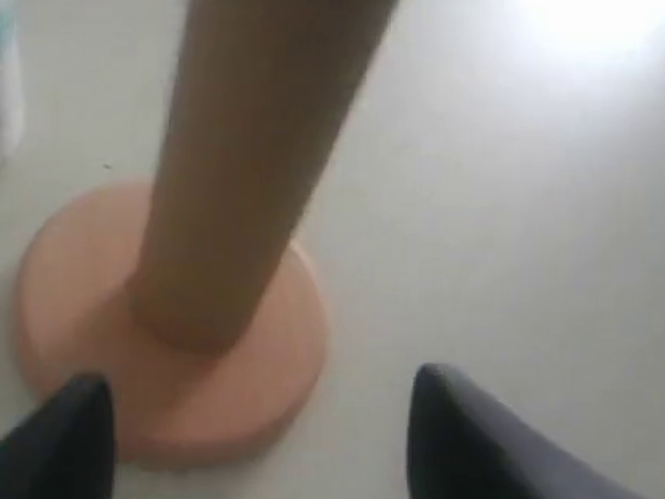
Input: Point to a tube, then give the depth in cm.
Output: 249,110, 19.6 centimeters
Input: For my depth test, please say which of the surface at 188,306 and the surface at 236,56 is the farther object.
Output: the surface at 188,306
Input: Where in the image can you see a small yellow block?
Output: not visible
